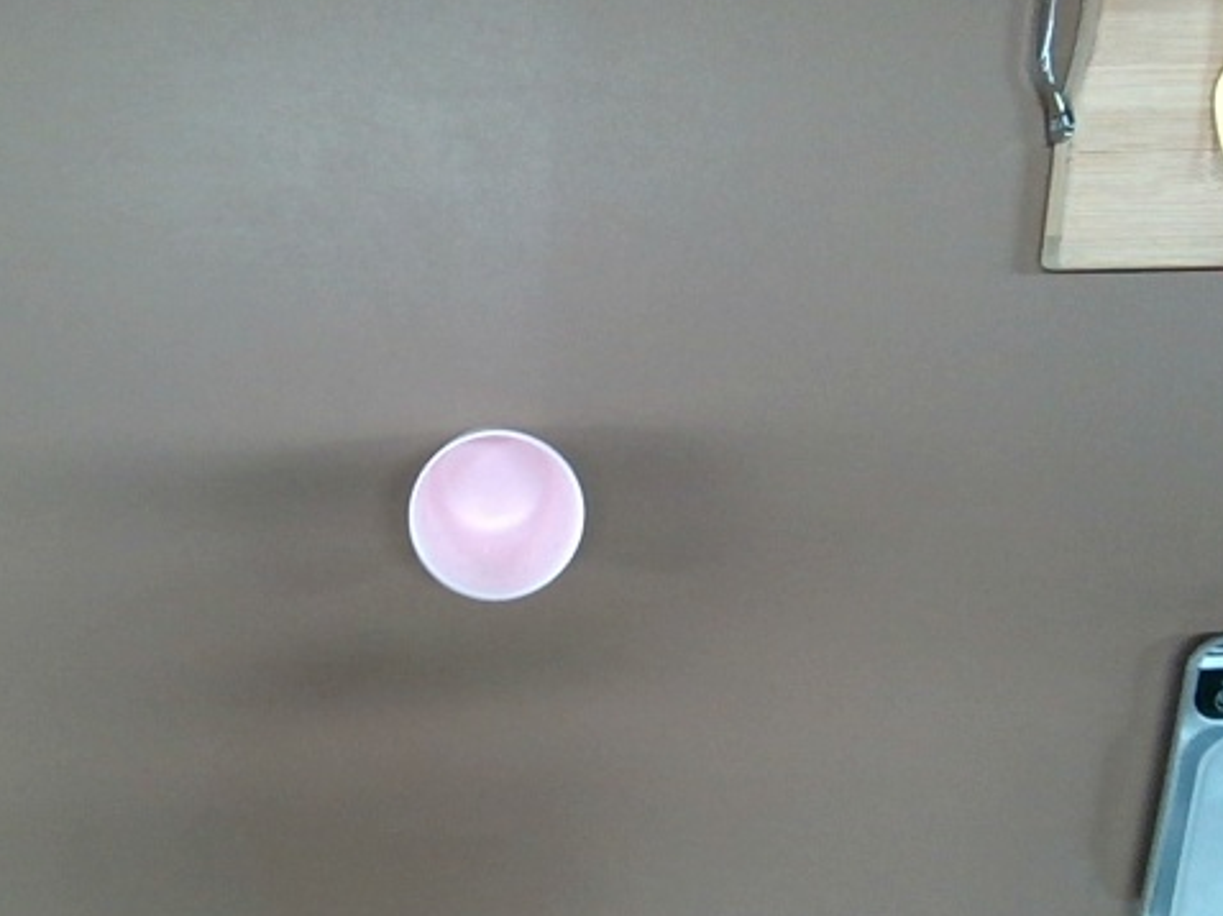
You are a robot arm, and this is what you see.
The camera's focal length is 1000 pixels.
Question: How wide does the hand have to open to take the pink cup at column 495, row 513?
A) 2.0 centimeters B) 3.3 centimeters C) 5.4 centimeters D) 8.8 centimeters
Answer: D

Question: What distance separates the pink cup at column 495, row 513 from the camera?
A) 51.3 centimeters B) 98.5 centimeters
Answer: A

